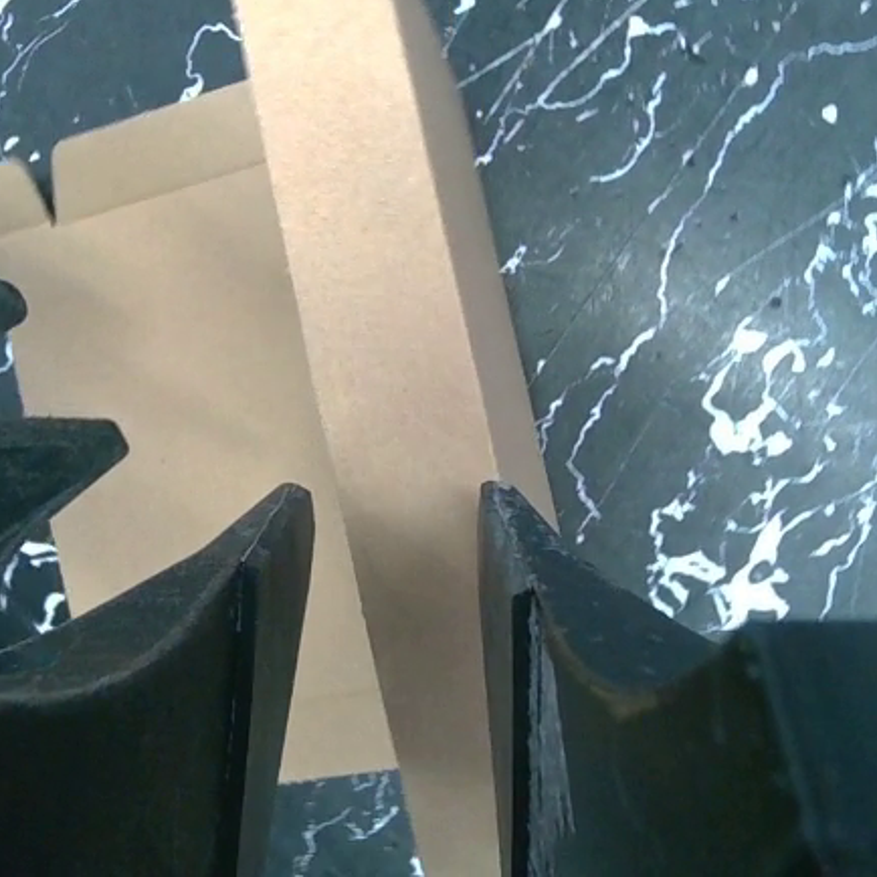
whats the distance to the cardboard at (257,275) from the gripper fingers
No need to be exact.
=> Something like 183 millimetres.
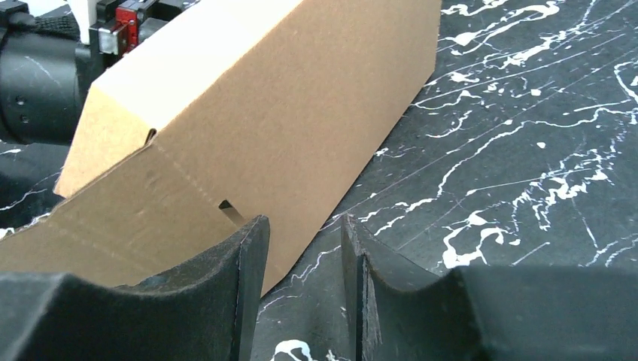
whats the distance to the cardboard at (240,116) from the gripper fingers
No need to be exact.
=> Something like 55 millimetres.
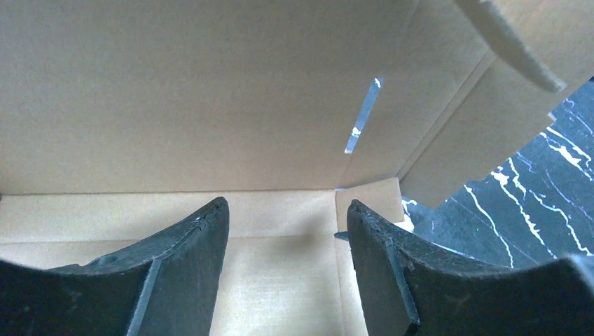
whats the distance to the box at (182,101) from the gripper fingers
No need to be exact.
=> Something like 68 millimetres.
